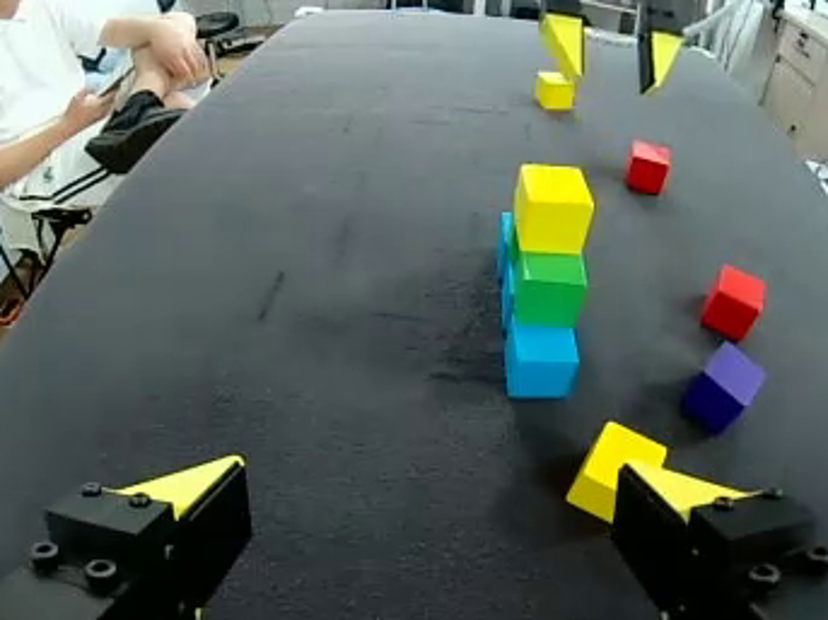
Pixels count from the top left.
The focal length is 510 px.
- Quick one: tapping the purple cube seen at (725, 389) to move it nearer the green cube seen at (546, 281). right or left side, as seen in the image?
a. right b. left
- a
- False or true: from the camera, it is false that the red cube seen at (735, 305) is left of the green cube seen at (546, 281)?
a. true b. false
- a
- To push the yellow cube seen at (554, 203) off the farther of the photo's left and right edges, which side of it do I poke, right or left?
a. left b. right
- b
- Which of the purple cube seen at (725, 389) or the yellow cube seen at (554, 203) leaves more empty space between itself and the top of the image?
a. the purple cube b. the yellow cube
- a
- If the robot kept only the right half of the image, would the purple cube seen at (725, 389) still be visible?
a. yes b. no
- a
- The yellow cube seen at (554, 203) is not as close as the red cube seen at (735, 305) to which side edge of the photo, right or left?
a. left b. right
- b
